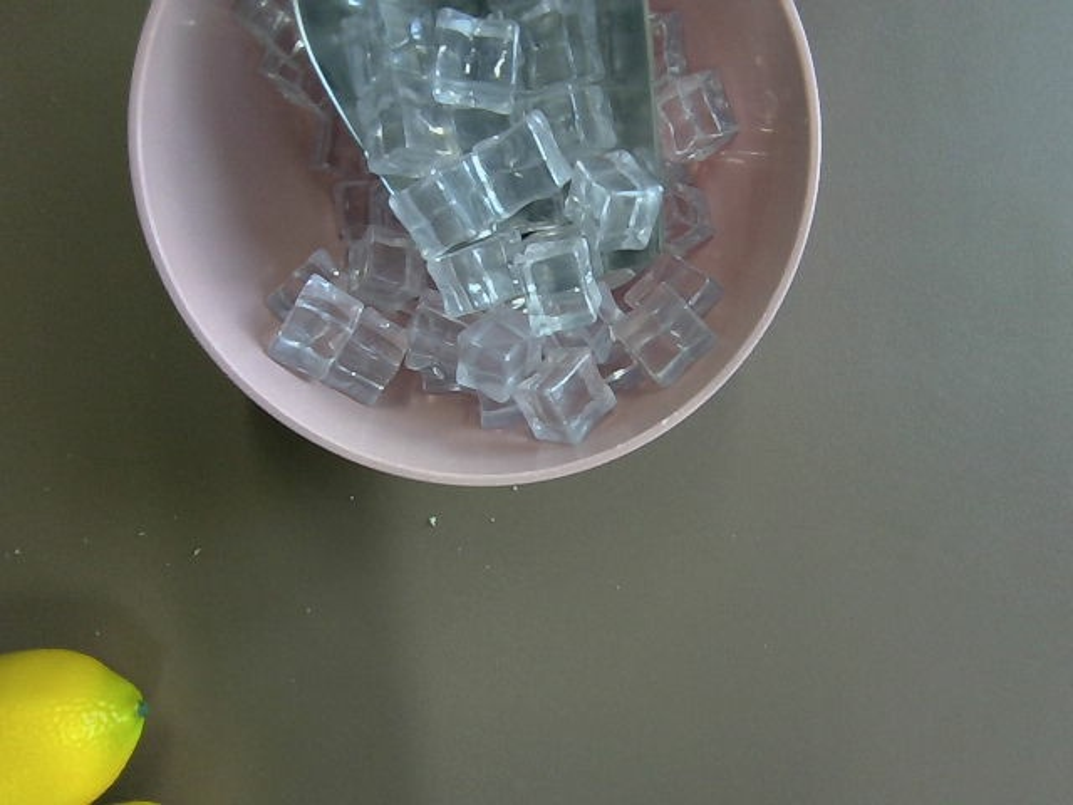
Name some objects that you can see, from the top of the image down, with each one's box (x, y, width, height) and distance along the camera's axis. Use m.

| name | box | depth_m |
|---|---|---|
| pink bowl | [129, 0, 691, 485] | 0.259 |
| clear ice cube | [433, 8, 87, 106] | 0.227 |
| clear ice cube | [649, 10, 38, 70] | 0.272 |
| clear ice cube | [657, 70, 81, 93] | 0.270 |
| clear ice cube | [468, 111, 104, 110] | 0.230 |
| clear ice cube | [567, 149, 95, 103] | 0.230 |
| clear ice cube | [391, 158, 104, 100] | 0.236 |
| clear ice cube | [662, 181, 52, 76] | 0.283 |
| clear ice cube | [347, 225, 79, 87] | 0.267 |
| clear ice cube | [428, 231, 95, 86] | 0.239 |
| clear ice cube | [515, 235, 85, 100] | 0.238 |
| clear ice cube | [267, 248, 73, 72] | 0.267 |
| clear ice cube | [624, 255, 99, 62] | 0.260 |
| clear ice cube | [268, 275, 96, 106] | 0.256 |
| clear ice cube | [612, 283, 104, 103] | 0.254 |
| clear ice cube | [404, 292, 62, 92] | 0.268 |
| clear ice cube | [456, 307, 86, 95] | 0.247 |
| clear ice cube | [322, 307, 85, 97] | 0.263 |
| clear ice cube | [513, 349, 102, 95] | 0.249 |
| yellow lemon | [0, 649, 146, 156] | 0.282 |

